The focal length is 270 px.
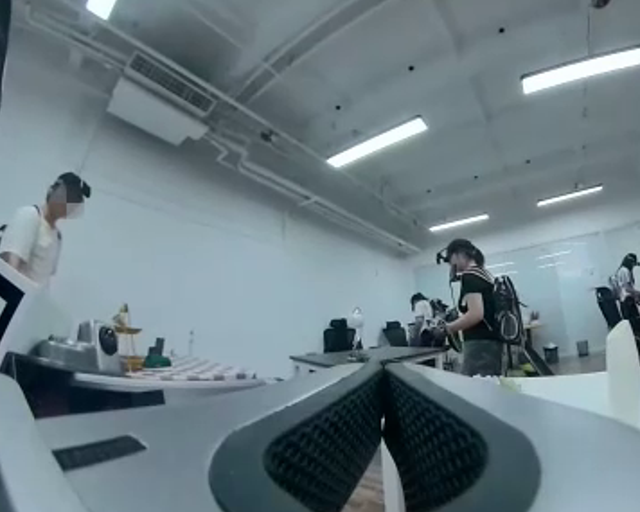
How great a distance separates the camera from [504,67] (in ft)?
7.31

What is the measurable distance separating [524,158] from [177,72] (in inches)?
212.35

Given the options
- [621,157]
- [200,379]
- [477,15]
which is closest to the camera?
[200,379]

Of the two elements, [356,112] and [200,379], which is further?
[356,112]

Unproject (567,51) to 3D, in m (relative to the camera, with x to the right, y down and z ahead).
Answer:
(2.673, -2.323, 1.723)

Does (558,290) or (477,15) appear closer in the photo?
(477,15)

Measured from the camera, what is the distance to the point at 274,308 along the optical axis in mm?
3877

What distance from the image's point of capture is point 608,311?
6.995 ft

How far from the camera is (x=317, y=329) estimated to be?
170.57 inches

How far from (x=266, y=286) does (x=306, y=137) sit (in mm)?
2258

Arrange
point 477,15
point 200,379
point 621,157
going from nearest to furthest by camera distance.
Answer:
1. point 200,379
2. point 477,15
3. point 621,157

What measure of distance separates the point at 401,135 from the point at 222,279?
270.6cm

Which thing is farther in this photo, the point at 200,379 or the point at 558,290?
the point at 558,290

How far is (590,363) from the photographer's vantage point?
9.294ft

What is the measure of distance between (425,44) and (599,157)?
4310 millimetres

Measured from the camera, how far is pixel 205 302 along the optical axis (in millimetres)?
3265

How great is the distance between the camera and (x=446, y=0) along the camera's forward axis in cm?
167.4

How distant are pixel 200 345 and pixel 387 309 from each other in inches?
149.64

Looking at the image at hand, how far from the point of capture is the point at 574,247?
398.1cm

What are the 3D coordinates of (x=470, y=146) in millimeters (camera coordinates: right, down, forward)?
(2422, -1808, 3767)

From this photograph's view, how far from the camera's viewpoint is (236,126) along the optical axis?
10.148ft

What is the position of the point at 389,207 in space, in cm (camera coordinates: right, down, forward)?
(138.0, -97.7, 529.2)

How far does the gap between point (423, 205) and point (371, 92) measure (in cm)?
348.8
